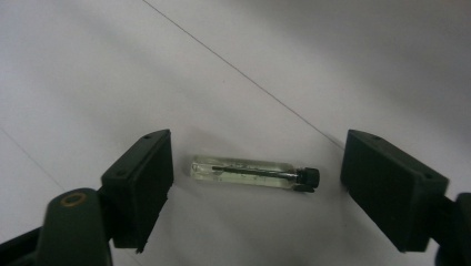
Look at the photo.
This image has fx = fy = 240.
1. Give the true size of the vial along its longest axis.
0.053 m.
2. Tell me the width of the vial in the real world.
0.010 m.
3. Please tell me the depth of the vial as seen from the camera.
0.100 m.
